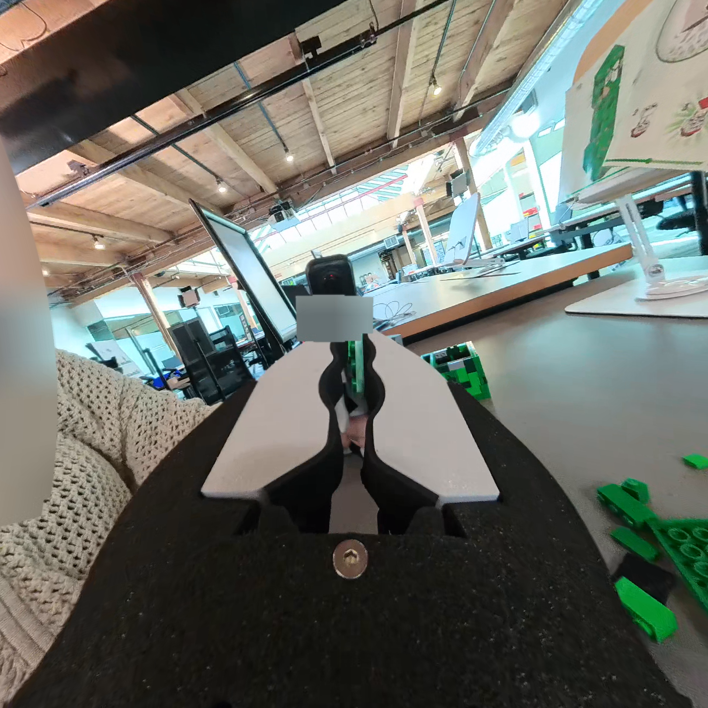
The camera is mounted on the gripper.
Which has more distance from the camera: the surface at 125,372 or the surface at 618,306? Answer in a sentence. Looking at the surface at 618,306 and the surface at 125,372, the one further back is the surface at 125,372.
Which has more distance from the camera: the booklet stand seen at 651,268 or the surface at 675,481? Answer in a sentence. Looking at the surface at 675,481 and the booklet stand seen at 651,268, the one further back is the booklet stand seen at 651,268.
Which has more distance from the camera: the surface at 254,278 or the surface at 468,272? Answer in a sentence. Looking at the surface at 468,272 and the surface at 254,278, the one further back is the surface at 468,272.
